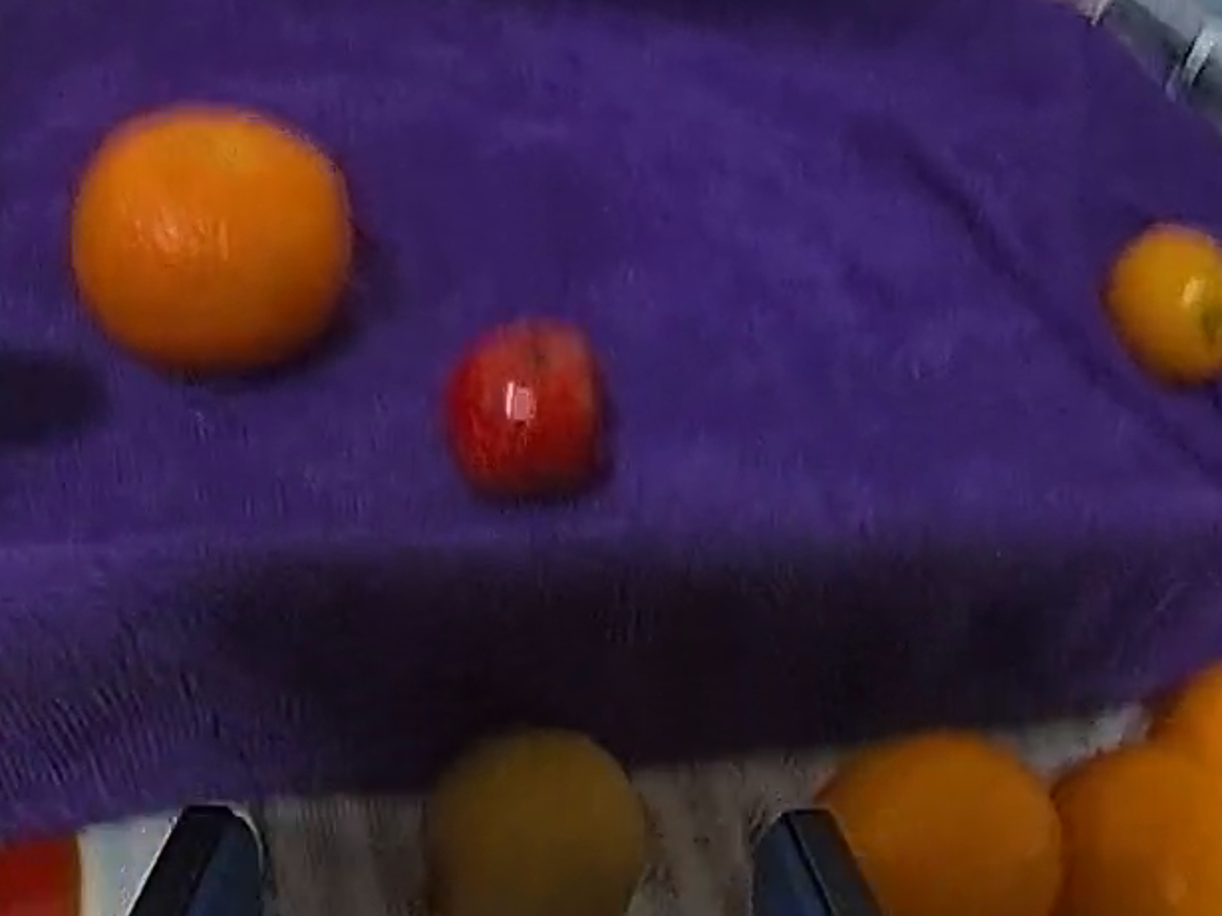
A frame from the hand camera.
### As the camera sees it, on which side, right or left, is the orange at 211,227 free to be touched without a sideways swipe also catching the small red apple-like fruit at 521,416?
left

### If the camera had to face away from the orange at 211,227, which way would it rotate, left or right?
right

